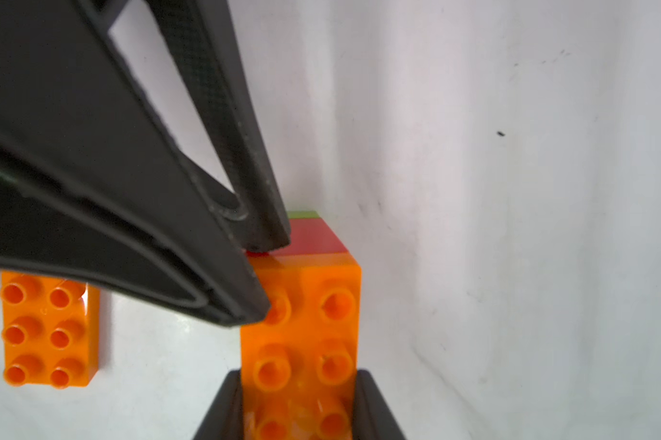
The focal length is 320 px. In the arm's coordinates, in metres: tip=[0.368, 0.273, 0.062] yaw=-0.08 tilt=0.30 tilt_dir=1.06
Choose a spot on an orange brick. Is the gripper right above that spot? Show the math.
Orange brick: at (303, 335)
Where the gripper would land: (298, 395)
Gap right in the picture ≈ -0.001 m
Gap up in the picture ≈ 0.024 m
Picture right, in the arm's axes = (cos(yaw), sin(yaw)) = (cos(-0.08), sin(-0.08)) = (0.997, -0.080)
Picture up, in the arm's axes = (-sin(yaw), cos(yaw)) = (0.080, 0.997)
Move = gap right * picture right + gap up * picture up = -0.001 * (0.997, -0.080) + 0.024 * (0.080, 0.997) = (0.001, 0.024) m
New position = tip + move = (0.368, 0.273) + (0.001, 0.024) = (0.369, 0.297) m
Length of the move = sqrt(0.001^2 + 0.024^2) = 0.024 m
Lined up (within 0.02 m)? 0.024 >= 0.02, so no
